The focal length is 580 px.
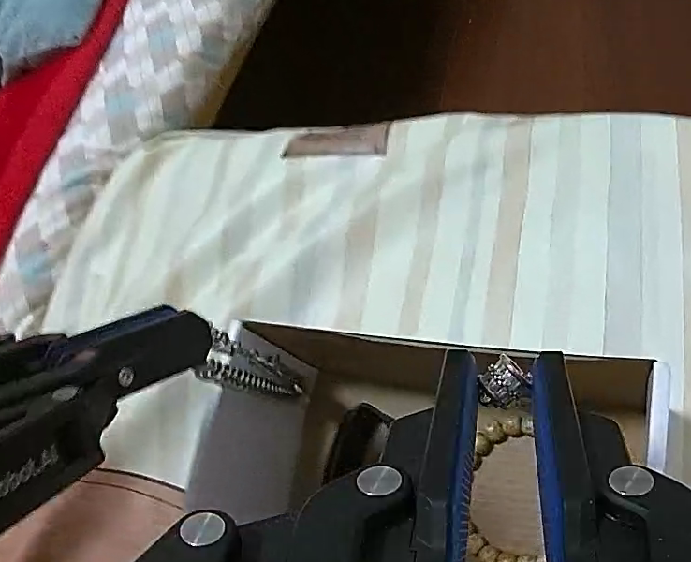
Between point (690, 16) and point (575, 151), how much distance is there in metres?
0.809

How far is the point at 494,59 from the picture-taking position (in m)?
0.967

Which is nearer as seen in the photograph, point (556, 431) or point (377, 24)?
point (556, 431)

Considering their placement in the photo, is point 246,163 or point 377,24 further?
point 377,24

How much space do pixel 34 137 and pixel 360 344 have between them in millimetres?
460

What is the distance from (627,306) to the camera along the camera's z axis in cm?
24.8

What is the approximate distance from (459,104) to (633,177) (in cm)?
73.4

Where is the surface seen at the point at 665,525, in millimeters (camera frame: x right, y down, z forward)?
(39, 33, 62)

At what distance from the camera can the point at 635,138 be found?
0.280 meters

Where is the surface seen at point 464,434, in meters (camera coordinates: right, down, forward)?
(0.019, 0.026, 0.094)

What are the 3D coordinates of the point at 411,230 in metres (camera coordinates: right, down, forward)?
(0.037, -0.028, 0.319)

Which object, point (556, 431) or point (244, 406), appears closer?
point (556, 431)

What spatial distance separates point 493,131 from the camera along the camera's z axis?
0.323 metres

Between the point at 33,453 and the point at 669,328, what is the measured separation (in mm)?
250

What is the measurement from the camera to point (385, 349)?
9.17 inches

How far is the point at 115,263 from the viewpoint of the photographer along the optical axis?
0.435 m

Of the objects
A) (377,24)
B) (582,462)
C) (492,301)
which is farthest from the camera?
(377,24)

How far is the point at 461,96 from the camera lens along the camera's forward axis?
963 millimetres

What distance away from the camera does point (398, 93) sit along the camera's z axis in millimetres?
1032

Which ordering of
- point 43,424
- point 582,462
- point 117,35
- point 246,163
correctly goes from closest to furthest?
point 582,462 → point 43,424 → point 246,163 → point 117,35

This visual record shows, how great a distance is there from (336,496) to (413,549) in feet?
0.043

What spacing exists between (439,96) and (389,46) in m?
0.202

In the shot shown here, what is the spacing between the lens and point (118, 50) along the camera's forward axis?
56.9 cm
